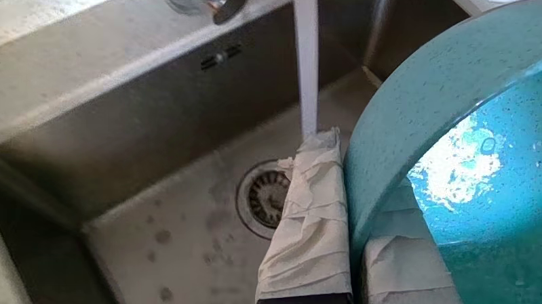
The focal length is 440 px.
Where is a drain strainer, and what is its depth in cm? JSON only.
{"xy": [263, 186], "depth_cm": 60.9}
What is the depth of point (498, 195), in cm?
18.1
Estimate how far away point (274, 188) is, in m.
0.609
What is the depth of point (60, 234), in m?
0.489
